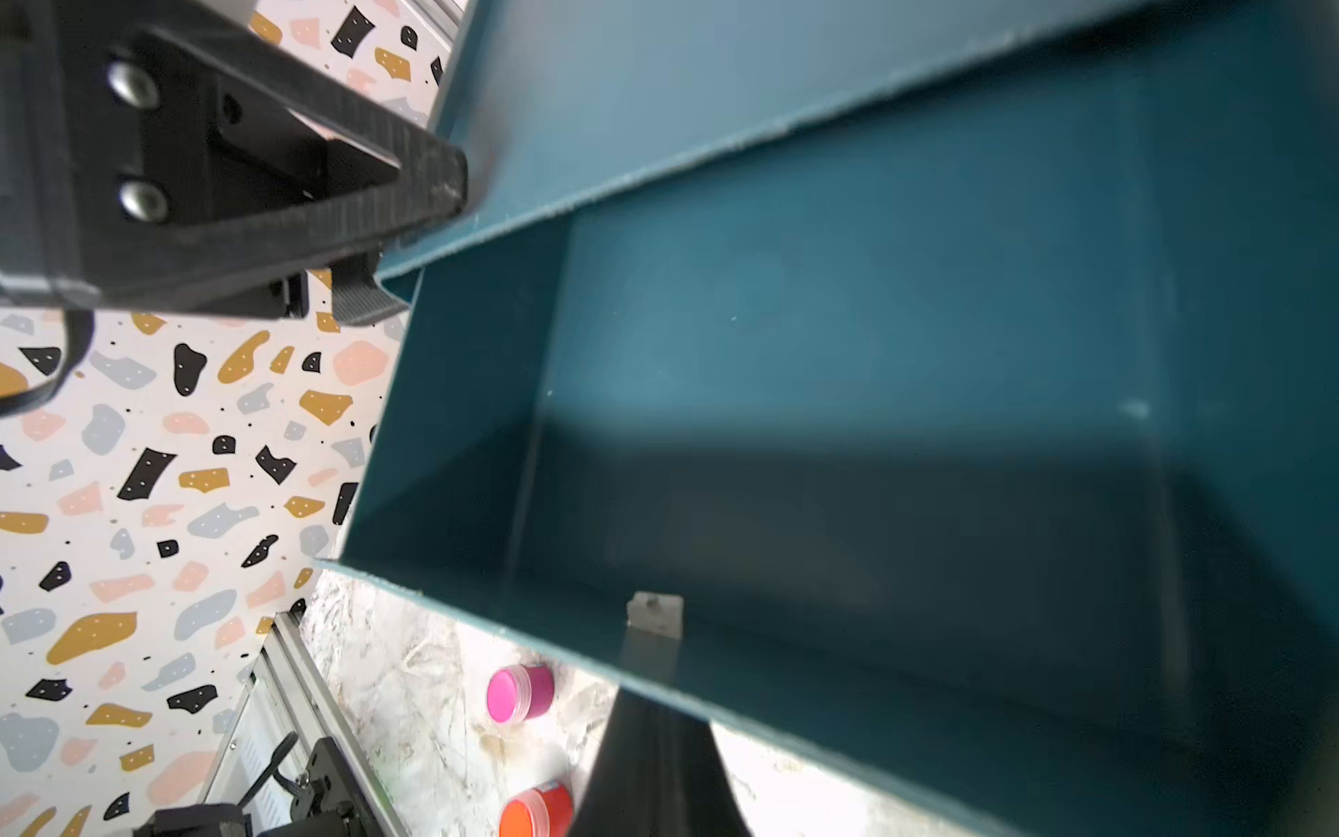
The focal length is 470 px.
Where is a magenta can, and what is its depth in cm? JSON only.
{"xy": [523, 684], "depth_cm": 31.5}
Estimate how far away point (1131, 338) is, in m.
0.088
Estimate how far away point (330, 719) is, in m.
0.470
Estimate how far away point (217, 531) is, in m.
0.538
